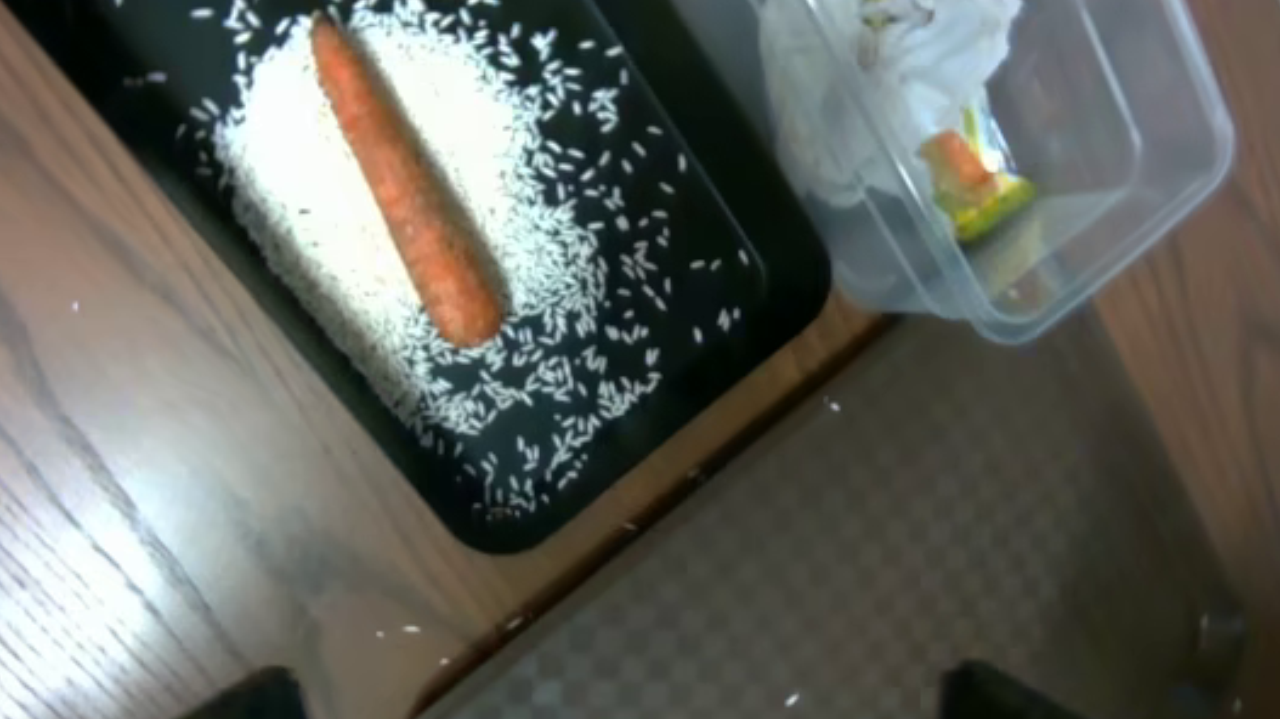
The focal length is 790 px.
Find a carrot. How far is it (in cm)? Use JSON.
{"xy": [445, 263], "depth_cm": 29.2}
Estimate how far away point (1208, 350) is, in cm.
43.1
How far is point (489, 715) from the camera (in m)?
0.34
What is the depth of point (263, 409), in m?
0.31
